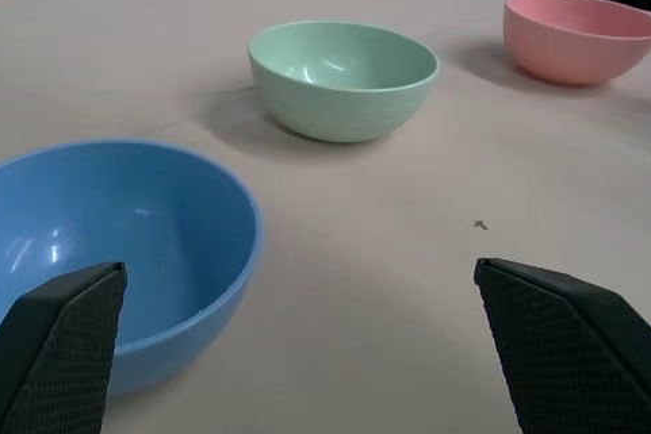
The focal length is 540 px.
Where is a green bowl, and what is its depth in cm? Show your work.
Position in the image: (324, 95)
Endpoints: (256, 81), (432, 81)
Apparent size = 432 - 256 = 176 px
Real size ≈ 10.9 cm
Depth = focal length × real size / apparent size = 540 × 10.9 / 176 = 33.4 cm
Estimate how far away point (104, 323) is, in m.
0.09
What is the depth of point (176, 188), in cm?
26.2
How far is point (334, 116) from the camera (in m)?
0.34
